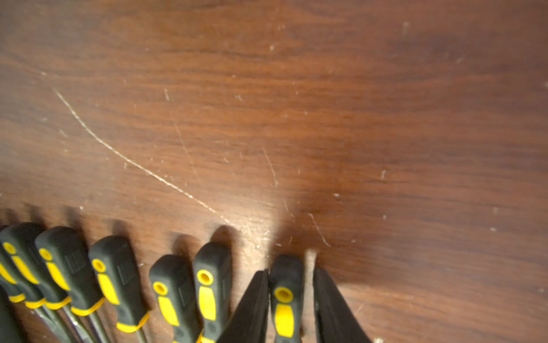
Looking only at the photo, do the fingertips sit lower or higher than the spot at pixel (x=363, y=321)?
higher
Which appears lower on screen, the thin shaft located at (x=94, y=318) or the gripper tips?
the thin shaft located at (x=94, y=318)
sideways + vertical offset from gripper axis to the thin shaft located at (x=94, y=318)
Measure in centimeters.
left by 14.4, down by 6.5
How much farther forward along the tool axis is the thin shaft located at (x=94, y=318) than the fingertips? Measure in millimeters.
19
